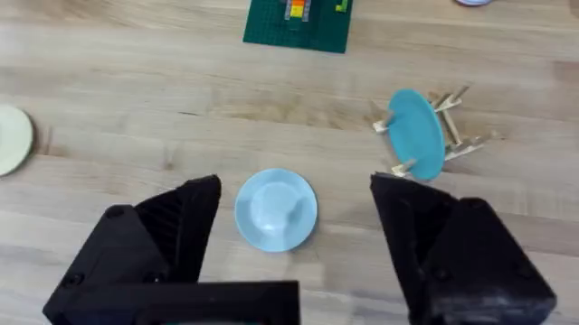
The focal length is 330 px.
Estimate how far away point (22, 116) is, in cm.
52.3
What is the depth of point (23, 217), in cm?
49.2
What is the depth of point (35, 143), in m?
0.51
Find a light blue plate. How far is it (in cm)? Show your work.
Pixel: (276, 203)
Edge pixels: (235, 210), (317, 210)
Size in the image = 317 - 235 = 82 px
True size: about 11.3 cm
Depth = focal length * true size / size in the image = 330 * 11.3 / 82 = 45.5 cm
